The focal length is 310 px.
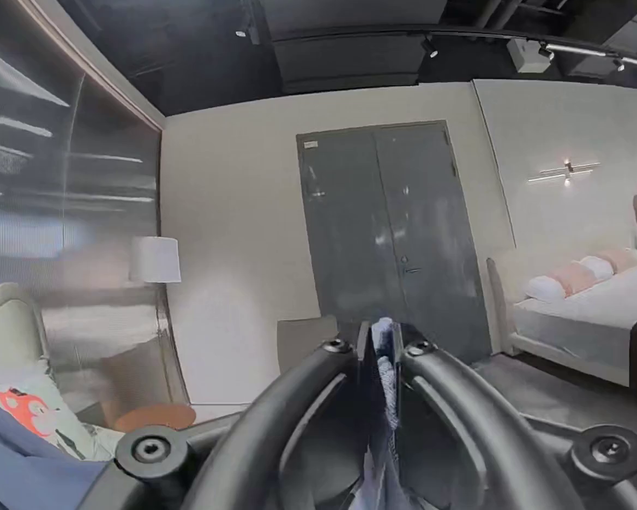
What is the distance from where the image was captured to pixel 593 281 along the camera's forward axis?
1.837 meters

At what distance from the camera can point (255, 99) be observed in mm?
2722

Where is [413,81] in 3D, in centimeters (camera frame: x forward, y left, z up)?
(257.2, -88.2, 167.7)

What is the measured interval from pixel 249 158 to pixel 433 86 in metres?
1.955

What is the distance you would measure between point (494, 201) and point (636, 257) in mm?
1586

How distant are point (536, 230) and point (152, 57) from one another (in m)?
4.675

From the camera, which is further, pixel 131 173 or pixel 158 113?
pixel 158 113

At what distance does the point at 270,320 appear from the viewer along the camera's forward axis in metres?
2.610

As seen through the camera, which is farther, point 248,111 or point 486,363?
point 248,111

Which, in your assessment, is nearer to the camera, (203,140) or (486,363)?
(486,363)

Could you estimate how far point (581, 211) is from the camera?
96.29 inches

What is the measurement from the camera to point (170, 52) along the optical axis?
9.302ft

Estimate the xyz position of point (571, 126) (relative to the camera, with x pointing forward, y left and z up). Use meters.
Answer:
(2.481, -2.867, 1.385)

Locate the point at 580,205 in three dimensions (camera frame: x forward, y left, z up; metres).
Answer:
(2.450, -2.760, 0.413)

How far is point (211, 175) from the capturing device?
2.709m

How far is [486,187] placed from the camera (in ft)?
8.380

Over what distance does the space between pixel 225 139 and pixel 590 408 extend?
3463 mm

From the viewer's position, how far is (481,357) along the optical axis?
2528mm

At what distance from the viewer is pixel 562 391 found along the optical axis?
1.485 meters

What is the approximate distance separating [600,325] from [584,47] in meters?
2.606

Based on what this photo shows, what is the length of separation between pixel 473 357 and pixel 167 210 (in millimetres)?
3089
